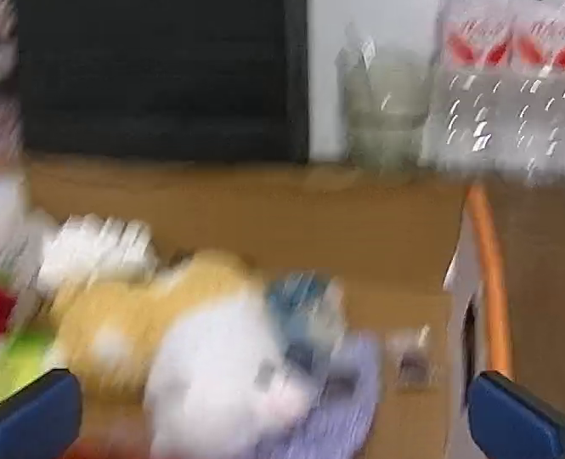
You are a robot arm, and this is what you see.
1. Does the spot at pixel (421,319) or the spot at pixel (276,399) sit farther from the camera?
The spot at pixel (421,319)
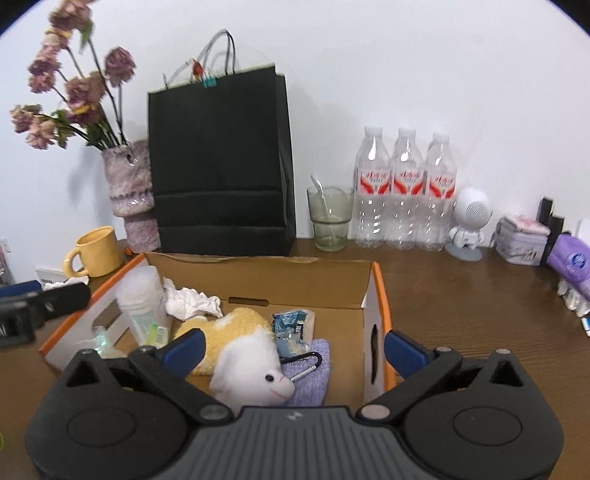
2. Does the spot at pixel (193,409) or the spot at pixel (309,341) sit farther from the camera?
The spot at pixel (309,341)
